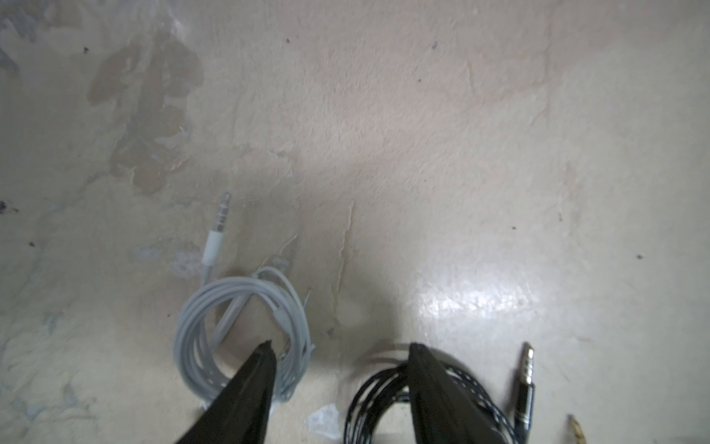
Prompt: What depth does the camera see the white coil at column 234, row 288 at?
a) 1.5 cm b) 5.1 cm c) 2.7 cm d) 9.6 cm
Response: d)

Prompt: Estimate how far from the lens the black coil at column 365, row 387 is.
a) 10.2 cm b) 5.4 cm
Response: a)

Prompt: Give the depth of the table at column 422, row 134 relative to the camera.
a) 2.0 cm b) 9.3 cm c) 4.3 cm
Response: b)

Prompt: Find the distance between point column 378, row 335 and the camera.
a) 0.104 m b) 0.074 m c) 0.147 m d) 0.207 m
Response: a)

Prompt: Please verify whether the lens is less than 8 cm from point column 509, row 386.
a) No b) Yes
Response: a)

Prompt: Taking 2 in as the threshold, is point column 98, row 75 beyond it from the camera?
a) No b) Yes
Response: b)

